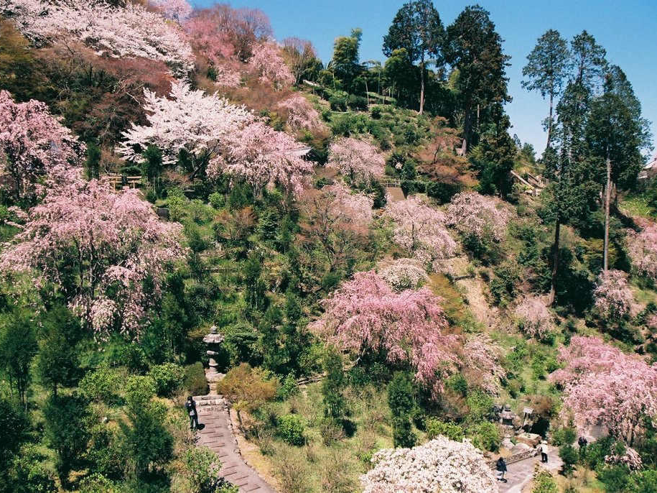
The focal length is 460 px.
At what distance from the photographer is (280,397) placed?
65.4 feet

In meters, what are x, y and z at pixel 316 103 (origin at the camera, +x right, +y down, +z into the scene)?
(-1.37, -16.15, 52.08)

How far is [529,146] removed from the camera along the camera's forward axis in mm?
56459

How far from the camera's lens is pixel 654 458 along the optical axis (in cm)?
2089

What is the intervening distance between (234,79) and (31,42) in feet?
54.5

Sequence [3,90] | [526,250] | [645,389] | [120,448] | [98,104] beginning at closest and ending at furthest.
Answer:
[120,448] → [645,389] → [3,90] → [98,104] → [526,250]

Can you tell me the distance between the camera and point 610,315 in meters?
35.6

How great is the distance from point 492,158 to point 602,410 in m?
26.0

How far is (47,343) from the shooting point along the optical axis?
16275 mm

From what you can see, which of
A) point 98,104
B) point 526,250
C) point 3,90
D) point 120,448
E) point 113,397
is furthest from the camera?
point 526,250

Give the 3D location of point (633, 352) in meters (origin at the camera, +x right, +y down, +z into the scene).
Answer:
(22.34, 7.75, 33.36)

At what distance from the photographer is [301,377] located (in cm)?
2175

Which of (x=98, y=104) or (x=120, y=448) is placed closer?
(x=120, y=448)

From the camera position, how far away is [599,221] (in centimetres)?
4081

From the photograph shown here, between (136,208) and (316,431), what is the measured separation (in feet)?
42.8

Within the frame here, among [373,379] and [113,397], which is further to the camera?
[373,379]

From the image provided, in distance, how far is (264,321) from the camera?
71.3 feet

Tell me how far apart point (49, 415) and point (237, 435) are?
671cm

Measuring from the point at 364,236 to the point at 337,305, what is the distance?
289 inches

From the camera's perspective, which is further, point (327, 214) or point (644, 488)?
point (327, 214)

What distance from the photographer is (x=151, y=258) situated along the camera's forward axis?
21.4 meters

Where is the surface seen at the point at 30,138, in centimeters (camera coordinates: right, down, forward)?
(-1535, -557, 2386)

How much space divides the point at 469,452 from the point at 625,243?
121 ft
